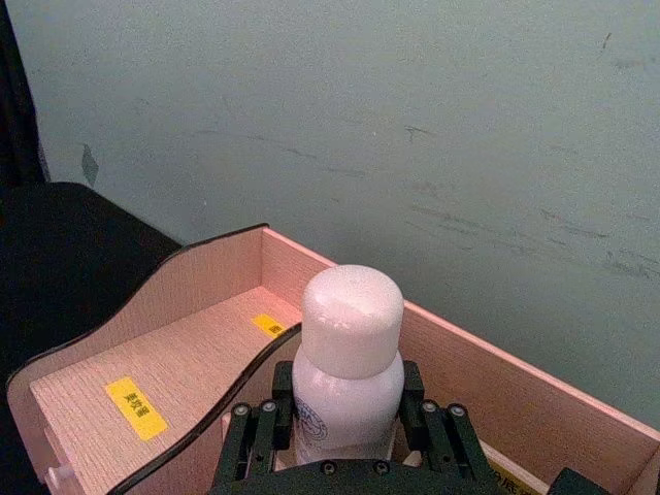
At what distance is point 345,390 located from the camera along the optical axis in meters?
0.135

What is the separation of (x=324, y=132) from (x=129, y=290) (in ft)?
0.964

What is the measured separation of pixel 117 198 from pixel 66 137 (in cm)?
18.0

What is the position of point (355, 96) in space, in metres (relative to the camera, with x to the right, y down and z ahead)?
(0.023, -0.123, 0.330)

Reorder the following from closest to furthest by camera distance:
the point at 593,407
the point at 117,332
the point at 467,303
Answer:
the point at 593,407 → the point at 117,332 → the point at 467,303

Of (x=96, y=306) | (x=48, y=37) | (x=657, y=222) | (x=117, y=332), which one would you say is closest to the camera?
(x=657, y=222)

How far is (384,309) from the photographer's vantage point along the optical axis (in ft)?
0.423

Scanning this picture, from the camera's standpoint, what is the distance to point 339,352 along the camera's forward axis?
13.0 centimetres

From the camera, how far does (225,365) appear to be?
0.858ft

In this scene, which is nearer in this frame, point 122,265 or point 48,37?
point 122,265

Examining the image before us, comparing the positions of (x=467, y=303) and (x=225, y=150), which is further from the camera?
(x=225, y=150)

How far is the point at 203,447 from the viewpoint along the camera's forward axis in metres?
0.198

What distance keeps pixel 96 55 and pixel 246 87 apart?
326mm

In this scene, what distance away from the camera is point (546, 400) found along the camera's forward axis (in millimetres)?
199

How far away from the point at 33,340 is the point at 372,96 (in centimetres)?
38.2

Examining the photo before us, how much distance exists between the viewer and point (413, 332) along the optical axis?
24.6 cm

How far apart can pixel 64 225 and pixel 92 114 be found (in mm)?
186

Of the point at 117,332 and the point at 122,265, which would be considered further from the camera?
the point at 122,265

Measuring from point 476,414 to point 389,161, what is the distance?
196 mm

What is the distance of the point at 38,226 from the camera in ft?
1.931

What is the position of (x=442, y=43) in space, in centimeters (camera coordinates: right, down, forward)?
(7.8, -13.9, 27.4)

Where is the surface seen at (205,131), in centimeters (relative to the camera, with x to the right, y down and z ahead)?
(-14.2, -13.5, 47.1)

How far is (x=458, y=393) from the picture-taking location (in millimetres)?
236
